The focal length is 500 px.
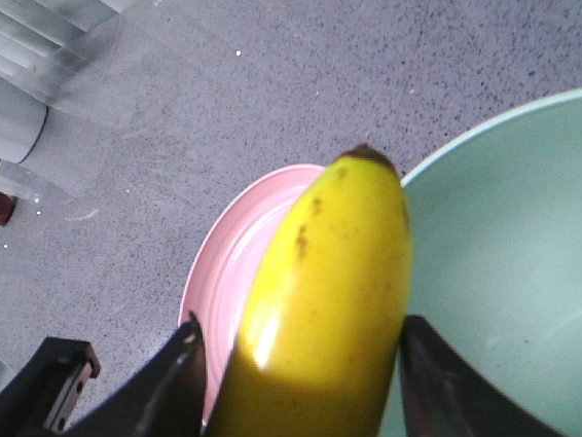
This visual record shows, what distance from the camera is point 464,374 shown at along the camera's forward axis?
0.085 meters

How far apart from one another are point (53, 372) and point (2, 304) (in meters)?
0.726

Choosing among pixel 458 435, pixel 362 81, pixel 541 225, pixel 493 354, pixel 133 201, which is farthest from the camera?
pixel 133 201

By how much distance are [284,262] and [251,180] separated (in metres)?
0.369

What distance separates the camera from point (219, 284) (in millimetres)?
429

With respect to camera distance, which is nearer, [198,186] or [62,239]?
[198,186]

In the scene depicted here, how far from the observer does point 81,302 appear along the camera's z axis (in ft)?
2.015

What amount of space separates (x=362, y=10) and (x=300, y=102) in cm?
9.5

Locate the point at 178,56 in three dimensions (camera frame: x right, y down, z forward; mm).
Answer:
(-156, -225, 702)

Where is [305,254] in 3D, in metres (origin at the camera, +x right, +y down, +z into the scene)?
(0.003, 0.007, 0.097)

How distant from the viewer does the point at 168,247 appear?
523 millimetres

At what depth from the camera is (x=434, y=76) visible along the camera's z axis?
35.5 cm

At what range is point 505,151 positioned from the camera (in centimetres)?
19.6

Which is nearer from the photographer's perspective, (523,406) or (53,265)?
(523,406)

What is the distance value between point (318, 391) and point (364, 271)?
23 millimetres

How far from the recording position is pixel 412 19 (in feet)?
1.292

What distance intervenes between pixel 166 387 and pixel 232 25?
1.955ft

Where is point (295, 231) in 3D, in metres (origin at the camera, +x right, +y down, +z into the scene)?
(0.001, 0.003, 0.102)

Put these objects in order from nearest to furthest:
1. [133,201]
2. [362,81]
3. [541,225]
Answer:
1. [541,225]
2. [362,81]
3. [133,201]

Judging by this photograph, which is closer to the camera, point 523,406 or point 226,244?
point 523,406

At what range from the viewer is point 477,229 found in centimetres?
22.2

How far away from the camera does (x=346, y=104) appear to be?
41.0 cm

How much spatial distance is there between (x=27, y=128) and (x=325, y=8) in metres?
0.795
